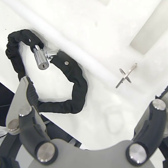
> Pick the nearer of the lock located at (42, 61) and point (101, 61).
Point (101, 61).
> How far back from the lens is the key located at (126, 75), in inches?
5.8 inches.
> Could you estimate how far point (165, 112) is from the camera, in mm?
76 millimeters.
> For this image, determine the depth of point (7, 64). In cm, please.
35.5 centimeters.
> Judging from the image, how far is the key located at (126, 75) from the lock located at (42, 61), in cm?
14.5 centimeters.
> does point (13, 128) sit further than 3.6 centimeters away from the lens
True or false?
True.
